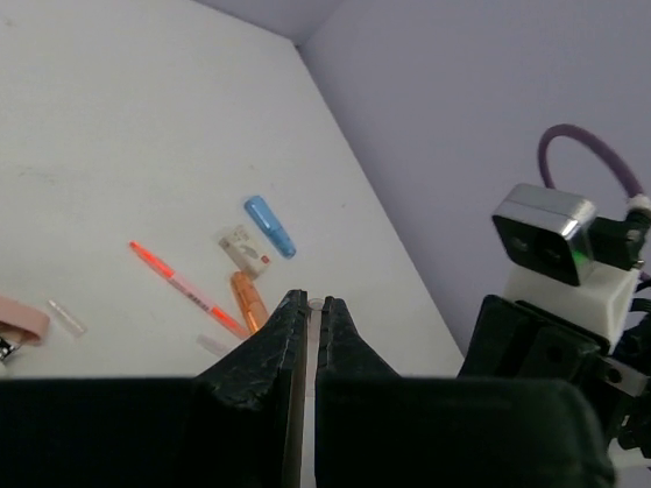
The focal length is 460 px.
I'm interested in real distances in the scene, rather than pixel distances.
Euclidean distance the spot at (22, 322) to the spot at (481, 296): 666 mm
measured depth of the spot at (131, 172): 446 mm
range the spot at (131, 172) to the spot at (190, 132): 117 mm
the spot at (65, 131) ↔ the spot at (276, 162) distance: 281 mm
the spot at (65, 131) or the spot at (381, 218) in front: The spot at (65, 131)
the spot at (22, 322) camera depth: 292 mm
